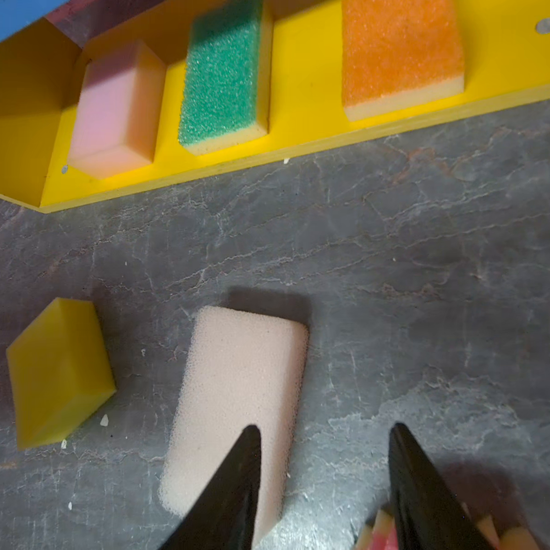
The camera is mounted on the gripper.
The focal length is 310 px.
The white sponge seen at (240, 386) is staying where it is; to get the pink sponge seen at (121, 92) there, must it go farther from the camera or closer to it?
Closer
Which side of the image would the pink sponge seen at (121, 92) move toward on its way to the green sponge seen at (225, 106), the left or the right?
Right
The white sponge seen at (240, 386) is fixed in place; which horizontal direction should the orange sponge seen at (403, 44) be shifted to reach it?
Left
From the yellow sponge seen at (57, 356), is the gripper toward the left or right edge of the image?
Right
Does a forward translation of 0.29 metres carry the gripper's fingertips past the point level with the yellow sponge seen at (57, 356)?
Yes
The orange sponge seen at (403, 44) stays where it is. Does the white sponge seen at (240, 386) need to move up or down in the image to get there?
Up
